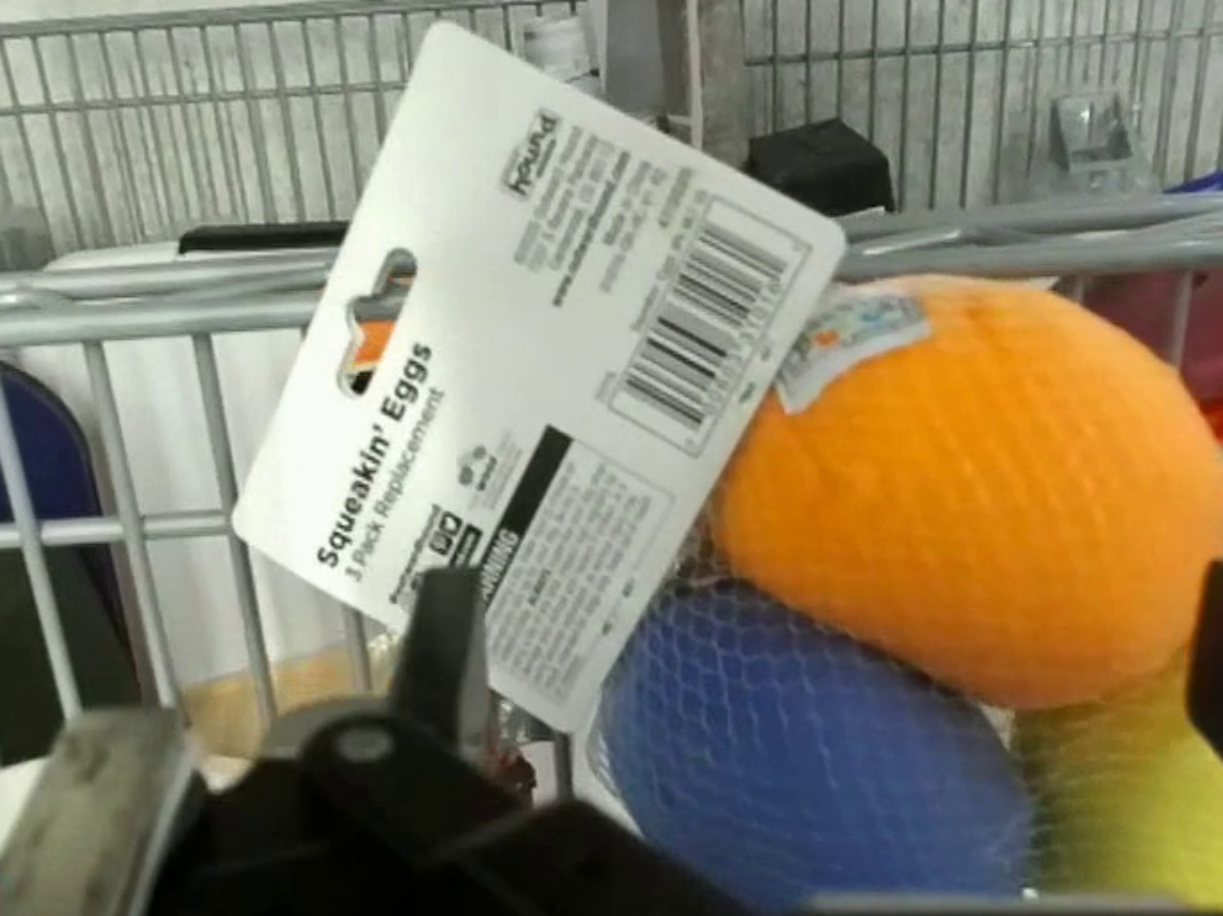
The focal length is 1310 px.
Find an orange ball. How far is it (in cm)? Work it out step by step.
Position in the image: (981, 505)
Edges: (904, 660), (1082, 308)
Size in pixels = sqrt((1082 - 904)**2 + (660 - 308)**2) = 394 px
True size ~ 6.3 cm
Distance from the camera = focal length * true size / size in pixels = 1310 * 6.3 / 394 = 20.9 cm
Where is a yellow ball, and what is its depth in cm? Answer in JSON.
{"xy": [1156, 826], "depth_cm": 21.9}
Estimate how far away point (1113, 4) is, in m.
0.851
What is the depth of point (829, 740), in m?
0.212
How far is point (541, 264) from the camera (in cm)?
21.1
